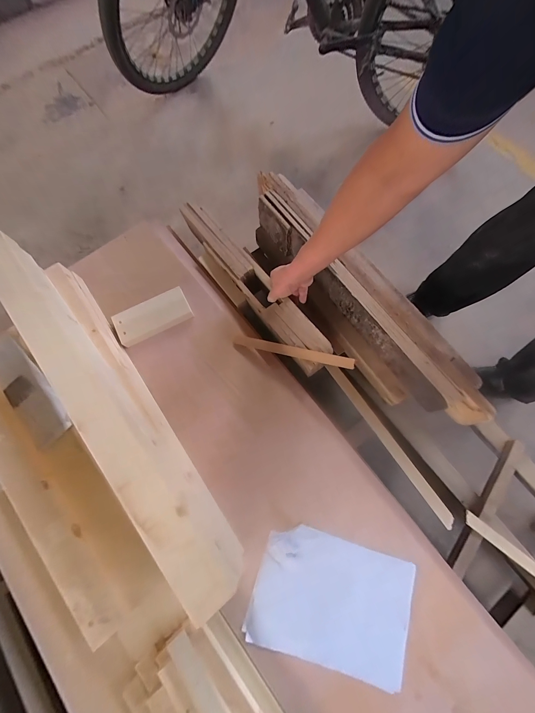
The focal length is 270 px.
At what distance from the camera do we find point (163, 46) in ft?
3.585

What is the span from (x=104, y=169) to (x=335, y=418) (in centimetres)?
123.0

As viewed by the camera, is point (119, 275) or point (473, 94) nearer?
point (473, 94)

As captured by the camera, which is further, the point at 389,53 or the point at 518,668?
the point at 389,53

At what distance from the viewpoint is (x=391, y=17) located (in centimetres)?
85.2

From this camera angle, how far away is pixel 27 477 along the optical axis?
0.541 meters

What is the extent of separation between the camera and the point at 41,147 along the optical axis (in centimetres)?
103.8

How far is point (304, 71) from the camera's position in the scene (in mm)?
1115

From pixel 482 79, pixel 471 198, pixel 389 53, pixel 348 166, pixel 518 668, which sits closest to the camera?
pixel 482 79

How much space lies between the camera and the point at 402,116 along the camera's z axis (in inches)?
11.69

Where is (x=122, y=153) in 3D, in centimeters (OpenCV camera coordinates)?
(-55.4, -77.6, 104.0)

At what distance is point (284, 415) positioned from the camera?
0.644 m

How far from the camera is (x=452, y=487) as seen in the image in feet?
2.257

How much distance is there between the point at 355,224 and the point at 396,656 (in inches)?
30.39

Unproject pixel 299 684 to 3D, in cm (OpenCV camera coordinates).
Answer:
(6.0, 62.5, 51.9)

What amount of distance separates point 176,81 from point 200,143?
0.245 m

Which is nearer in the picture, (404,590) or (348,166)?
(404,590)

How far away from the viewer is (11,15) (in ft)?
3.693

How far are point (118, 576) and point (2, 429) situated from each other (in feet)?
1.302

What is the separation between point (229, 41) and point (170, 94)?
1.408 ft

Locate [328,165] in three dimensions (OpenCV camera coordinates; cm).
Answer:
(24.9, -77.9, 110.9)

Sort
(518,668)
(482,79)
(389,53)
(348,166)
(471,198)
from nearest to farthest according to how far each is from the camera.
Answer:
(482,79) < (518,668) < (389,53) < (471,198) < (348,166)

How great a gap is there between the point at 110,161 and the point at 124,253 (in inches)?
23.82
